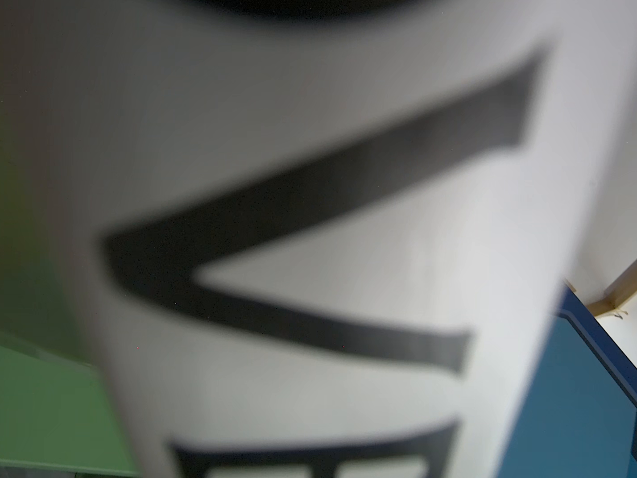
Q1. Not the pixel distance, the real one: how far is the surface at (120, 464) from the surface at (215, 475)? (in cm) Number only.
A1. 38.2

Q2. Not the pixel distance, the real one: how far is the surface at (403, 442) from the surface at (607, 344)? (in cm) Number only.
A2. 89.6

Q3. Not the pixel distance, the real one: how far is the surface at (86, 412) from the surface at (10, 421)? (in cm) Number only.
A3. 7.0

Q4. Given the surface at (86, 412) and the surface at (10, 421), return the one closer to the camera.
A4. surface at (10, 421)

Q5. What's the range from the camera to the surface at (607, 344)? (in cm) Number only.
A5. 67.2

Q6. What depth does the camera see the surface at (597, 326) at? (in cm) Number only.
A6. 69.6

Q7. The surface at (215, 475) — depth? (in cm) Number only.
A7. 6.4

